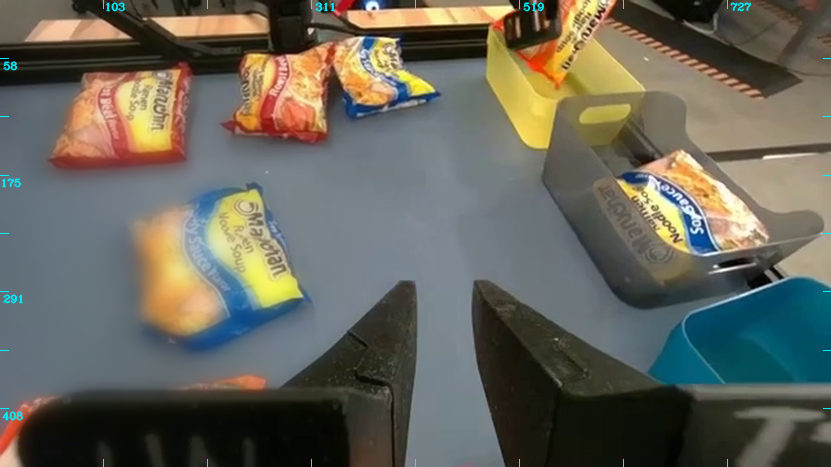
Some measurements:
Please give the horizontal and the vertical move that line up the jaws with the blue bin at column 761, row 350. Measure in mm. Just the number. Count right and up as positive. [256, -143]
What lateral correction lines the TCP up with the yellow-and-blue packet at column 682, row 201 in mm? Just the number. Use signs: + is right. 217
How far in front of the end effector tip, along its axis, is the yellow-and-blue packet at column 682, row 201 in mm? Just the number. 245
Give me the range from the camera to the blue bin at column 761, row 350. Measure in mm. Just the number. 319
